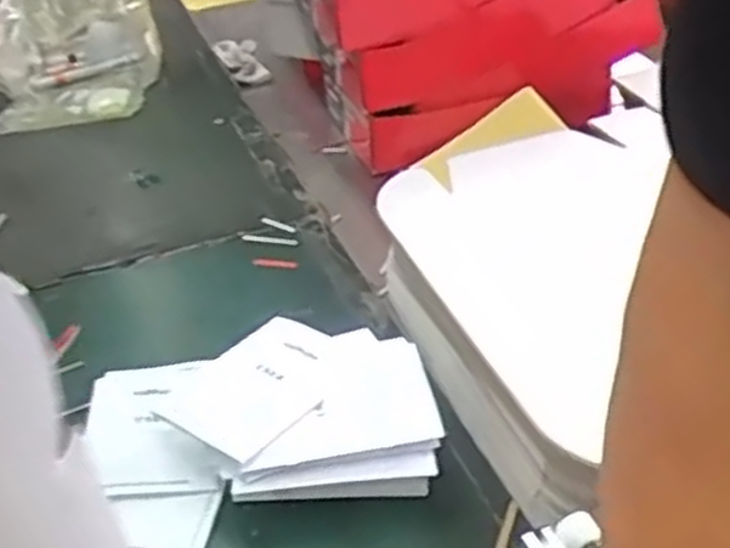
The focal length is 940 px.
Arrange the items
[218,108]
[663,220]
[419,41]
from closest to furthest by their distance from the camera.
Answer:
[663,220]
[419,41]
[218,108]

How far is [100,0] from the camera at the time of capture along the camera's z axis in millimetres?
1408

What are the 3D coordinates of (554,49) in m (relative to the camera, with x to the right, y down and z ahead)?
(0.223, -0.265, 1.104)

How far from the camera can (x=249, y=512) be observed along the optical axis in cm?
66.5

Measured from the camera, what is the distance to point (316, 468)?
0.650 m

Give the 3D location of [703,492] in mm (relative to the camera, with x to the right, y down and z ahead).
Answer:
(110, 71, 306)

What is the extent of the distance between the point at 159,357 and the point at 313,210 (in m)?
0.273

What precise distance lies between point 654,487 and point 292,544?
0.385 meters

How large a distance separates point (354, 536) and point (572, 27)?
69.2 cm

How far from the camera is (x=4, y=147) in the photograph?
1.245 m

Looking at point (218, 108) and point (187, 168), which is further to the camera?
point (218, 108)

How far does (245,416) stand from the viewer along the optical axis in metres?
0.691

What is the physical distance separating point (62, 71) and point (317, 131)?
0.442 metres

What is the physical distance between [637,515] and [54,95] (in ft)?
4.099

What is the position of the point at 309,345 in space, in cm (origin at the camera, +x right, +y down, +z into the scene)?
(-4.5, 5.7, 75.1)

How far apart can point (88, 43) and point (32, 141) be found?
245 mm

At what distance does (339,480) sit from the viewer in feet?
2.145

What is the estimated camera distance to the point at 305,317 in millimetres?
880

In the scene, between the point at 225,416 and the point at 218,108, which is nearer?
the point at 225,416

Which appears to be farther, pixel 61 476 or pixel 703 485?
pixel 61 476

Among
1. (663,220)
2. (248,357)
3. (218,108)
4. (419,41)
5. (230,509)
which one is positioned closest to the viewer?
(663,220)

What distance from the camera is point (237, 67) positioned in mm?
1465

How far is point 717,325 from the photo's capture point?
0.287 metres
